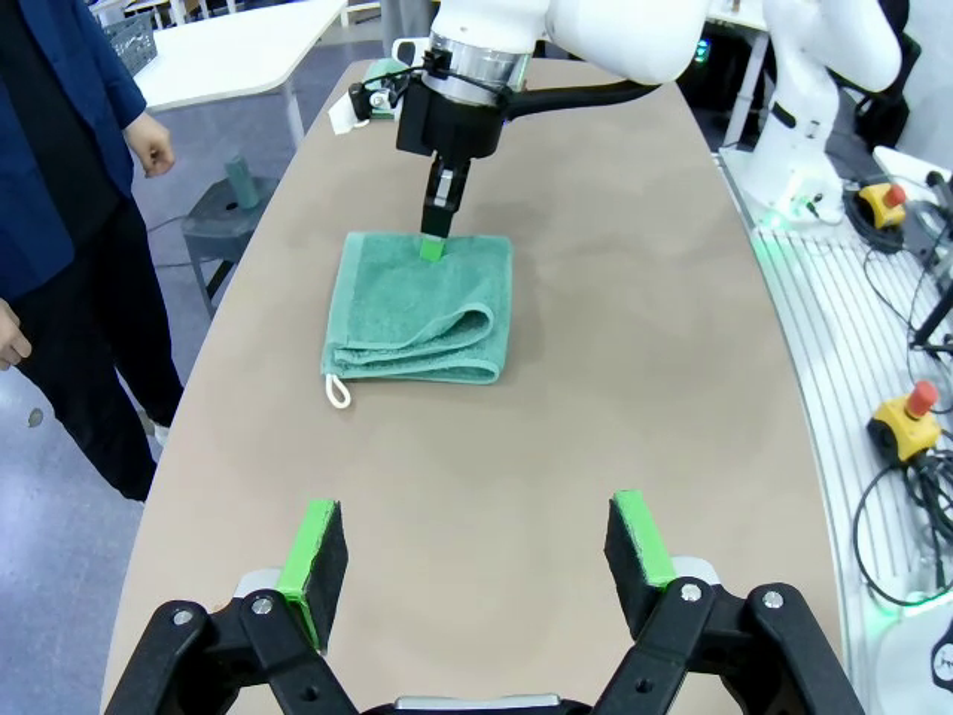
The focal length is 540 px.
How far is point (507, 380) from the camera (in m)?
0.48
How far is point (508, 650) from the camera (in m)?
0.35
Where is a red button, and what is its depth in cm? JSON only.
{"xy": [925, 395], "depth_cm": 50.1}
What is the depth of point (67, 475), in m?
1.35
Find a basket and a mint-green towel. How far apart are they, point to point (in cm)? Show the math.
Basket: at (130, 36), depth ≈ 97.6 cm
Mint-green towel: at (411, 319), depth ≈ 51.3 cm
Gap across the image ≈ 113.0 cm
Depth gap = 97.6 − 51.3 = 46.3 cm
Straight-line distance = √(gap across the image² + depth gap²) = √(113.0² + 46.3²) = 122.1 cm
